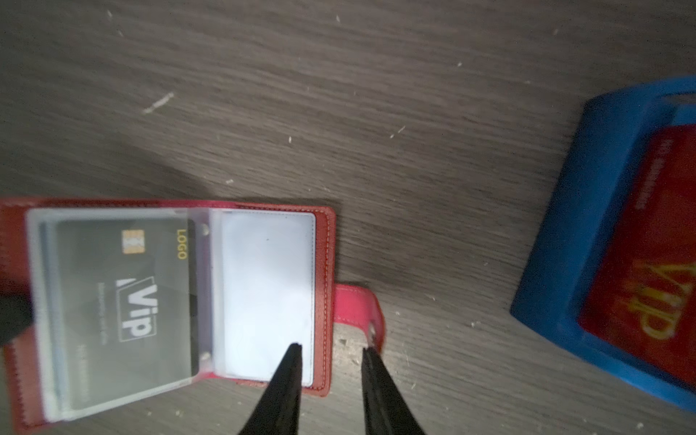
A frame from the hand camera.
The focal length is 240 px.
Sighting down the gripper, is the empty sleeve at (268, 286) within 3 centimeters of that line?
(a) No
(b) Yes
(a) No
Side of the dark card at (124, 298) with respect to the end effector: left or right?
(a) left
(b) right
(a) left
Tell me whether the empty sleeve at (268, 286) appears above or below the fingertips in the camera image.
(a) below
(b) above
(b) above
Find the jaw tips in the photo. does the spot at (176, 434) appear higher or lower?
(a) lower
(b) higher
(a) lower
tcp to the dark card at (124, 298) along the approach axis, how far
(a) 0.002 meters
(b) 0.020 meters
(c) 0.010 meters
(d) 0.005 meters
(b) 0.020 meters
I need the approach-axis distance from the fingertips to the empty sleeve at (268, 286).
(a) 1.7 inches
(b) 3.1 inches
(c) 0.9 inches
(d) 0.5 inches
(a) 1.7 inches
